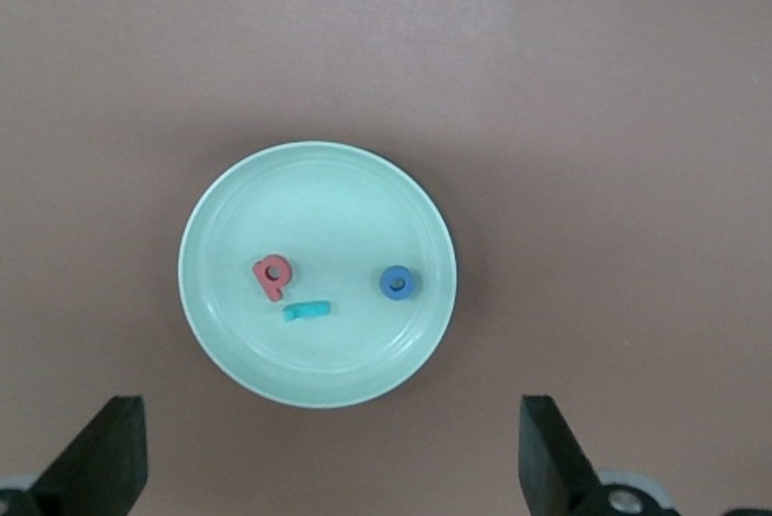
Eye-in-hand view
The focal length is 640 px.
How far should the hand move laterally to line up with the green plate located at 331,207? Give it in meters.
Something like 0.022 meters to the left.
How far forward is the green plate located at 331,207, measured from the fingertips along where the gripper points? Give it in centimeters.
Looks like 30.0 centimeters.
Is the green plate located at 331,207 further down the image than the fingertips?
No.
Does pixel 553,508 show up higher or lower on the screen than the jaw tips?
Pixel 553,508 is lower in the picture.
